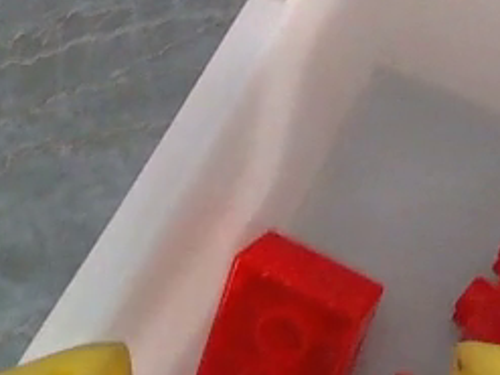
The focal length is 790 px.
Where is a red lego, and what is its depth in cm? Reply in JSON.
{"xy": [294, 313], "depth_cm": 17.7}
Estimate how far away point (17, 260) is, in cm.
22.6
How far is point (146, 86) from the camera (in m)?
0.245
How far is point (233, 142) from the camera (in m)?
0.155
